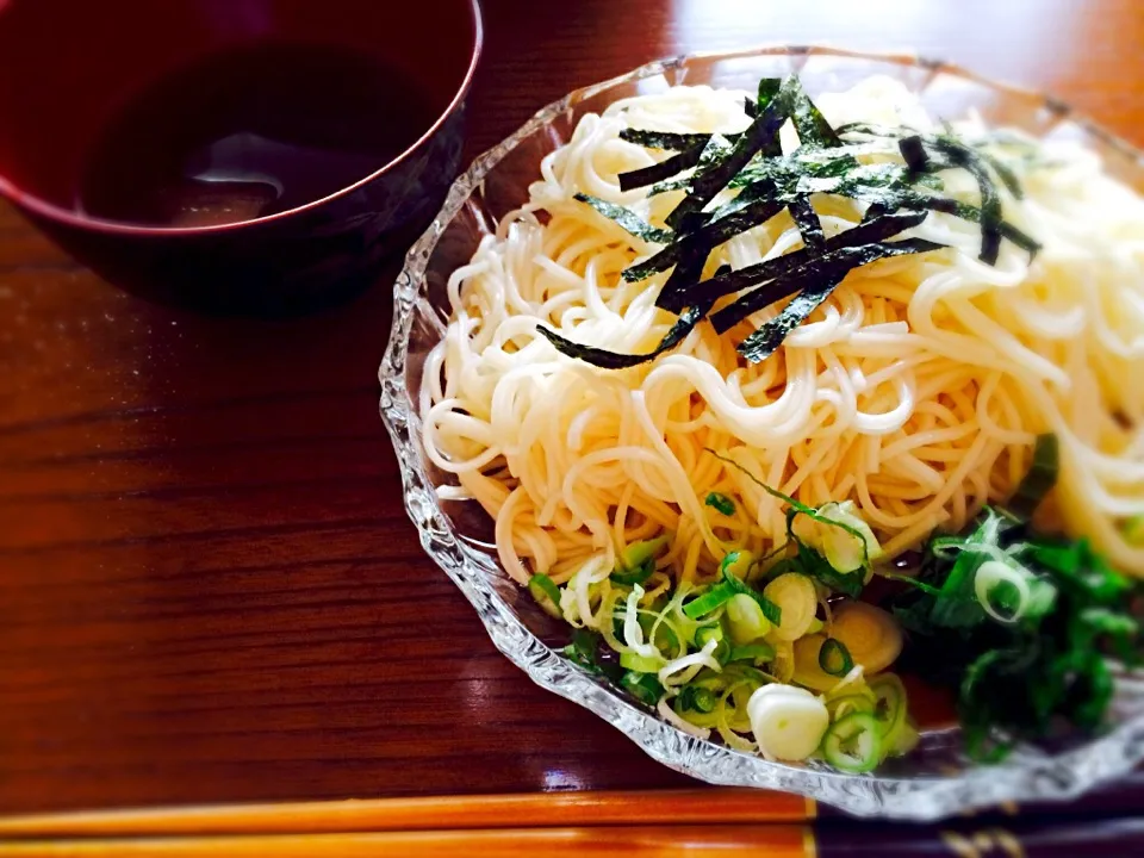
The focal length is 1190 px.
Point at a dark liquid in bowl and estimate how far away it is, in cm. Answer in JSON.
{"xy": [250, 137], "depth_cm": 31.8}
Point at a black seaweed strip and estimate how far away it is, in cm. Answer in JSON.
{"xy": [793, 260], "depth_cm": 26.1}
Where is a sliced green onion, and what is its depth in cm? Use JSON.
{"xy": [868, 635], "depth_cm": 25.6}
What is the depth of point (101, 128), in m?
0.321
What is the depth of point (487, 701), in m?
0.277
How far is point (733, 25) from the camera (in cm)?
36.2
